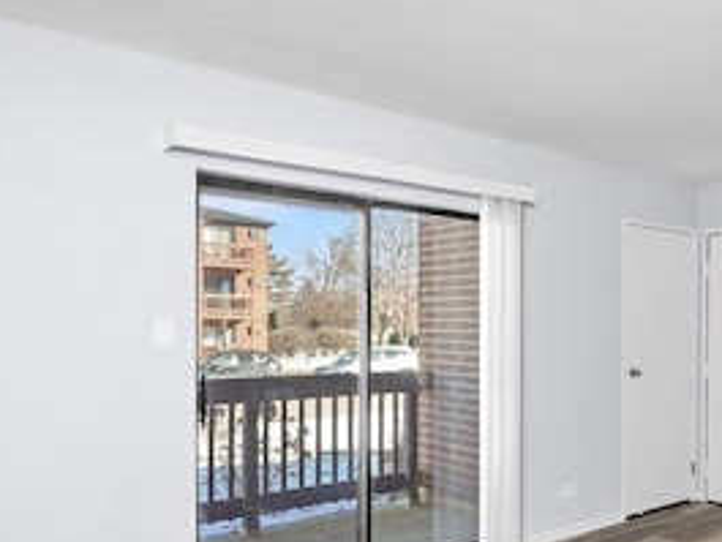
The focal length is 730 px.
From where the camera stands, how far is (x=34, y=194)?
3166 millimetres

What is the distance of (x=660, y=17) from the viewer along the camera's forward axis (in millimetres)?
2492

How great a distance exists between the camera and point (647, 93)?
10.8 ft

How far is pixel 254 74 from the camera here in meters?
3.56

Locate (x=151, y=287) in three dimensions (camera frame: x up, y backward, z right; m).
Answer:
(-0.09, -3.35, -0.82)

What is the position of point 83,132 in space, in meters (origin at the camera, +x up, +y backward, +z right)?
(0.53, -3.26, -1.03)

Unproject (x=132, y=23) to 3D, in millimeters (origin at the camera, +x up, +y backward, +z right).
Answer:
(903, -3056, -790)

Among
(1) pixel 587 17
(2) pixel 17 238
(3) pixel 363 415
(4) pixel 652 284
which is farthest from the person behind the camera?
(4) pixel 652 284

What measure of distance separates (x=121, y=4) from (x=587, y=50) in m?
1.70

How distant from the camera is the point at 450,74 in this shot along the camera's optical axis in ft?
10.8

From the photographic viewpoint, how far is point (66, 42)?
3.25 m

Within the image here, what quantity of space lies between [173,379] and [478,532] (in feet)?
6.65

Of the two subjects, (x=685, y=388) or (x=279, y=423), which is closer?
(x=279, y=423)

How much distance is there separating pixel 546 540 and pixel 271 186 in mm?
2645

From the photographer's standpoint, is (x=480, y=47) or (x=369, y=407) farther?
(x=369, y=407)

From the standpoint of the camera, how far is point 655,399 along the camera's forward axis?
4.90m

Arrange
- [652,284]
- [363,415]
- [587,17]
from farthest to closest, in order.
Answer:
[652,284], [363,415], [587,17]

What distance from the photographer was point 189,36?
10.3 ft

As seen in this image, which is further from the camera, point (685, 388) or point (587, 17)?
point (685, 388)

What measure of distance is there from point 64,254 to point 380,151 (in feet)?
5.01

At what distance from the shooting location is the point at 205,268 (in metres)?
3.56

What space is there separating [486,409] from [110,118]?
93.3 inches

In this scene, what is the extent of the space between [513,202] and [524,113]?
0.66 meters
